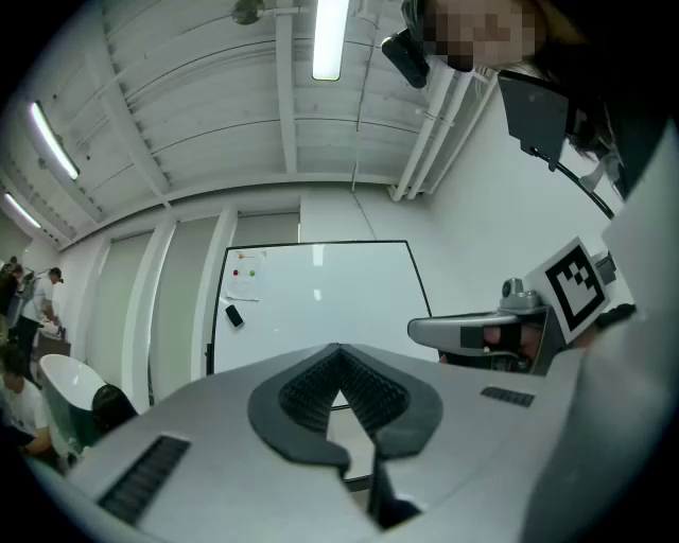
(1) Tell me the distance from the viewpoint to pixel (220,328). In inches, please.
Solution: ~26.9 inches
(2) How far off is pixel (260,280) from whoever took this picture? In inches, please.
Solution: ~32.4 inches
(3) Could you estimate how far pixel (323,224) is from the camera? In inches, please.
Solution: ~57.6 inches
(4) How far would I have to move to get from pixel (323,224) to pixel (220,328) in a straight line? In inches, please.
Solution: ~45.8 inches
(5) Can you estimate how far pixel (297,213) is from pixel (437,242)? In inches, please.
Solution: ~62.7 inches
(6) From where this photo was taken, how far away is pixel (437,242)? In inches, please.
Solution: ~61.2 inches
(7) Give the depth of pixel (297,213) relative to the camera. In inches, please.
Solution: ~69.1 inches
(8) Pixel (260,280) is how far from pixel (311,310)? In inches, please.
Solution: ~12.9 inches
